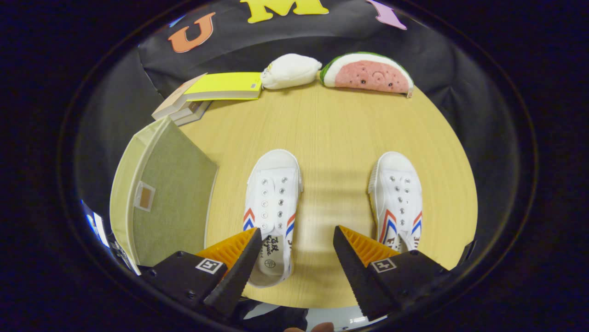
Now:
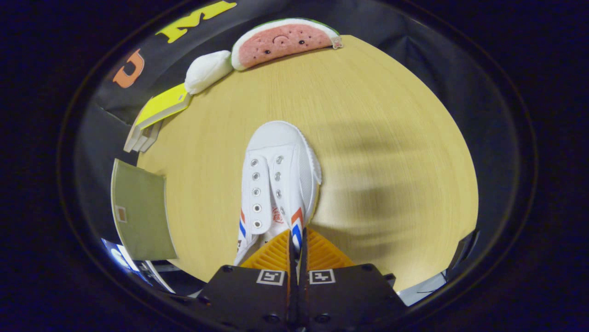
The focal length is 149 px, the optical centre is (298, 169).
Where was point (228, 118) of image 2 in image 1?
[334, 129]
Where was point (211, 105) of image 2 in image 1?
[300, 107]
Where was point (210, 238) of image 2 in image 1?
[301, 247]
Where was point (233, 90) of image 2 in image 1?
[328, 103]
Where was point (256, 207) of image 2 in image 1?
[400, 211]
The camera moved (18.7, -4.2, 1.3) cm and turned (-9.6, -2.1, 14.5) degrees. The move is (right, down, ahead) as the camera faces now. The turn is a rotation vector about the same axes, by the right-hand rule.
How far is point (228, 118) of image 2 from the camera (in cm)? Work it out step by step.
Match in image 1: (334, 129)
Lens distortion: too large to triangulate
Depth by eye ≈ 24.9 cm
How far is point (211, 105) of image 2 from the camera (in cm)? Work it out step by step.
Match in image 1: (300, 107)
Lens distortion: too large to triangulate
Depth by eye ≈ 29.8 cm
